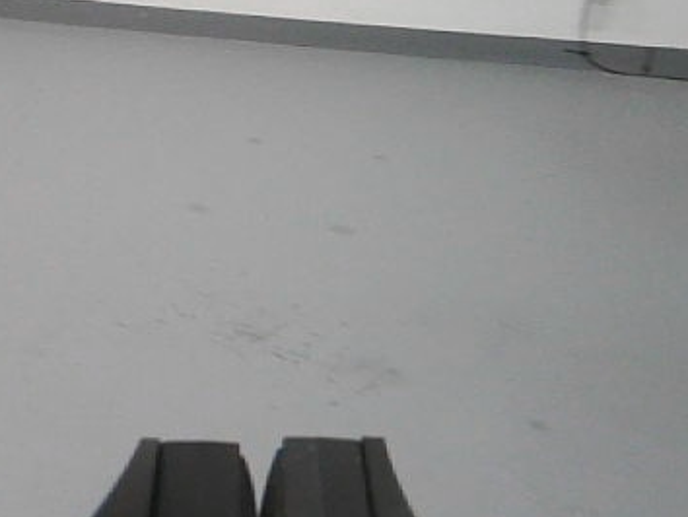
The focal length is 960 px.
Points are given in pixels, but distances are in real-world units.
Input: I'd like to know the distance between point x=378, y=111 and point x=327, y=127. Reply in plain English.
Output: A string stretched from point x=378, y=111 to point x=327, y=127 would measure 0.7 feet.
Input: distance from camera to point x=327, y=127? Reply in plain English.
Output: The estimated depth of point x=327, y=127 from the camera is 8.9 feet.
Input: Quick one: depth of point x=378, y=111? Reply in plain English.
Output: The distance between the camera and point x=378, y=111 comes out to 9.4 feet.
